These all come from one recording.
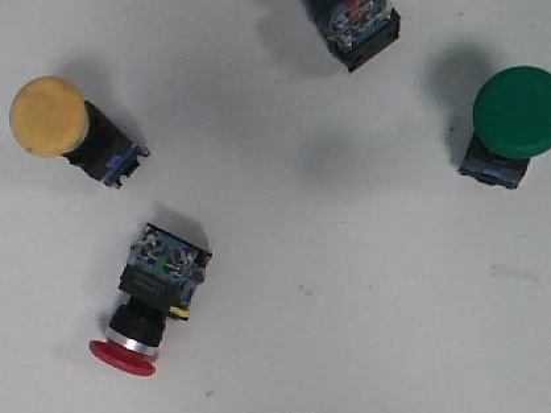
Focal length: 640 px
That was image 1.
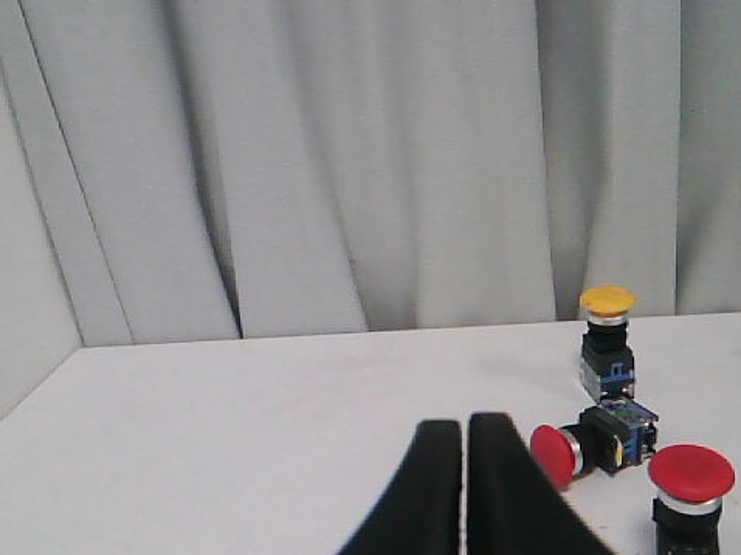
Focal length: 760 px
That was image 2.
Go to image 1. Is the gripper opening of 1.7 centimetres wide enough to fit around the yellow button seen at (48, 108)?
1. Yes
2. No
2

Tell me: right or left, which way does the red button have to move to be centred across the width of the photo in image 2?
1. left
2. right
1

